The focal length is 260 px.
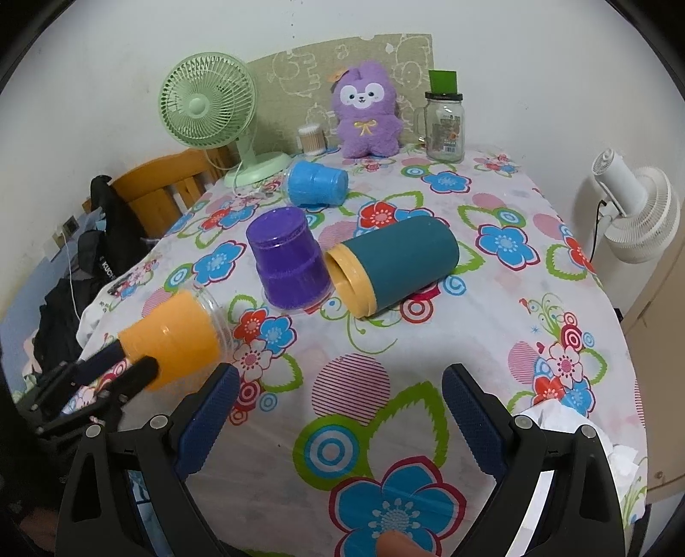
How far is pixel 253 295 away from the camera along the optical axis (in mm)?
273

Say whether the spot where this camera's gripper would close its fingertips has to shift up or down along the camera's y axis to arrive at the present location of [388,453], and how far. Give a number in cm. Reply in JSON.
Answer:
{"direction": "down", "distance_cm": 6.9}

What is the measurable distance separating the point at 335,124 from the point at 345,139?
10.8cm

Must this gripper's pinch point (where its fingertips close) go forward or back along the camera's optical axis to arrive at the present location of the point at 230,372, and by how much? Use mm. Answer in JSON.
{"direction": "back", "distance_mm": 26}

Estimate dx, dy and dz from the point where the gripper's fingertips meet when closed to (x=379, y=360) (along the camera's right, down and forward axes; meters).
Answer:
(0.029, 0.015, 0.070)

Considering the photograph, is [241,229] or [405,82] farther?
[405,82]

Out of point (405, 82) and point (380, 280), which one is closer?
point (380, 280)

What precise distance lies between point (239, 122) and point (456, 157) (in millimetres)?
422

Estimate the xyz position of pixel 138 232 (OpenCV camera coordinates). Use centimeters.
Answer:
(-82.5, -25.0, 82.4)

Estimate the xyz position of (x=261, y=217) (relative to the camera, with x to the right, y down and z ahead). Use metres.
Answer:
(-0.071, -0.068, 0.223)

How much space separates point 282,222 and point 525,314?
0.751 ft

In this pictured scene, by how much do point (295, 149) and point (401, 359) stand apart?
24.37 inches

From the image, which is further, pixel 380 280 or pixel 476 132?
pixel 476 132

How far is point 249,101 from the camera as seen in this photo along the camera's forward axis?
1.235 feet

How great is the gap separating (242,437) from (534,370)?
0.767 ft

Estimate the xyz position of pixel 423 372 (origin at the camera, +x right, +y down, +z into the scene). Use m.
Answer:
(0.062, 0.059, 0.184)

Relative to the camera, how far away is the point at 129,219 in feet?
2.48

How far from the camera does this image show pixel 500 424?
66 mm

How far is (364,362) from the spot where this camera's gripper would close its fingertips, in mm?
74

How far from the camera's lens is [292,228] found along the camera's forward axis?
0.20 metres

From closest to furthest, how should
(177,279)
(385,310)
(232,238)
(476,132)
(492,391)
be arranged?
(492,391) → (385,310) → (177,279) → (232,238) → (476,132)

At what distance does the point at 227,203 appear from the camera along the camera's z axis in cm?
46.8

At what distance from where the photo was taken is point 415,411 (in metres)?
0.17

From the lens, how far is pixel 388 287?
0.20 meters

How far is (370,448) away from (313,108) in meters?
0.67

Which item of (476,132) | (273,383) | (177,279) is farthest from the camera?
(476,132)

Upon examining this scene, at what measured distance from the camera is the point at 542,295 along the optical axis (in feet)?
0.67
